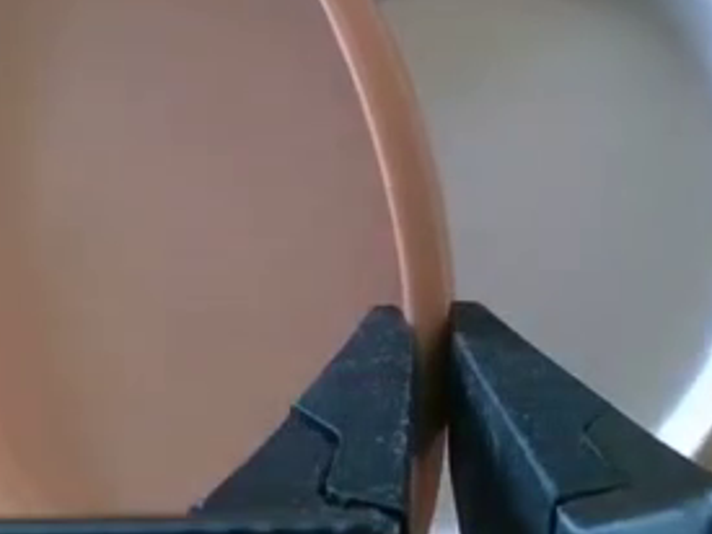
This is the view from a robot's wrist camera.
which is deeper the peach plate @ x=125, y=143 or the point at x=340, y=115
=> peach plate @ x=125, y=143
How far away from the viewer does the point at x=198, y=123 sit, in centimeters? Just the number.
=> 14.5
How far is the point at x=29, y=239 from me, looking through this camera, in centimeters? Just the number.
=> 18.4
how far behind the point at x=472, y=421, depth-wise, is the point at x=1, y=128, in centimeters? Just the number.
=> 10.0
